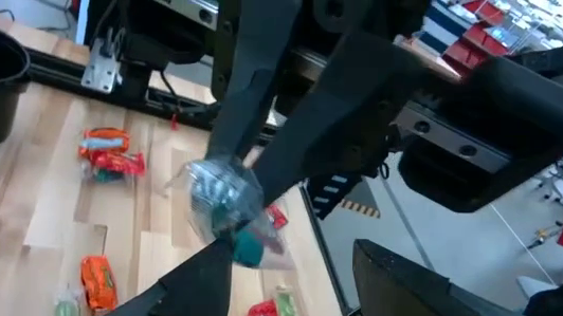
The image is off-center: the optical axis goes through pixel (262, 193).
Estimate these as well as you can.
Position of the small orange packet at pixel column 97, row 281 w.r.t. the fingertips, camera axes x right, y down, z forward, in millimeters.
(-197, 81, 278)

